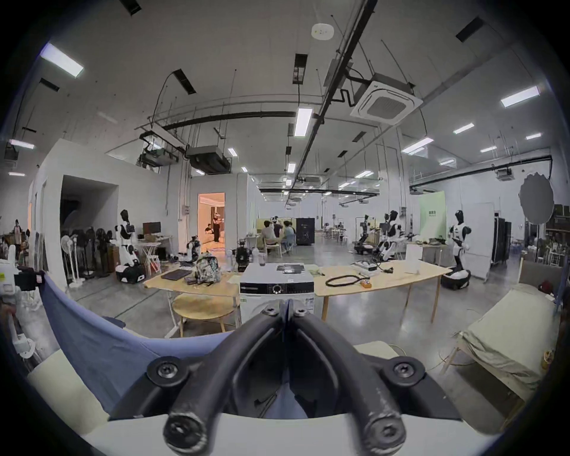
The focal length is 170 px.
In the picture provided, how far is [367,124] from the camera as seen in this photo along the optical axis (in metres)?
5.435

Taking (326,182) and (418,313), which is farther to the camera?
(326,182)

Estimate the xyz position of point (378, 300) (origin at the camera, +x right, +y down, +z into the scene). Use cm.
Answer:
(158.7, 123.0, 240.1)

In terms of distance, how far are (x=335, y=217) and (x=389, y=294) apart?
18.964 ft

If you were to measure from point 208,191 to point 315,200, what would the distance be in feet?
16.524

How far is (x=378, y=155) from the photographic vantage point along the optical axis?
19.263ft

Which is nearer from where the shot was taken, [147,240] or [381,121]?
[381,121]

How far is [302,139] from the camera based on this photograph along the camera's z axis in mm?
7459

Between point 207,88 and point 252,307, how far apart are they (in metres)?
5.622

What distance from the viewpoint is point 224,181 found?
5976 millimetres

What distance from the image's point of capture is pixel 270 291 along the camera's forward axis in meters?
1.206

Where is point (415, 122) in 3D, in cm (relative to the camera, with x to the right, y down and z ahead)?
(498.2, -403.0, 433.7)

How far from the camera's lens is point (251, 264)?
5.633 feet

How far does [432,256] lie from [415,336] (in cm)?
359.1

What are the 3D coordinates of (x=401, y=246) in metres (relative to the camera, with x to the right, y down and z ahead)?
(3.295, 0.533, 4.047)

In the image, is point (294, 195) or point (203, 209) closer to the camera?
point (203, 209)

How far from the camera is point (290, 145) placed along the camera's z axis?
25.958 feet

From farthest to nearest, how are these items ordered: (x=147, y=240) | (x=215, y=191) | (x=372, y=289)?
(x=215, y=191), (x=147, y=240), (x=372, y=289)

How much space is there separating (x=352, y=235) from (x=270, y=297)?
7040mm

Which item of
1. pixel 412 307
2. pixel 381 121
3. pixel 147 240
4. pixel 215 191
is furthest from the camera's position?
pixel 215 191

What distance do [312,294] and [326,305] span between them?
0.237 meters

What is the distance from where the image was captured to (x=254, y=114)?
3200 mm

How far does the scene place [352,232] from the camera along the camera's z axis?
7.420 metres
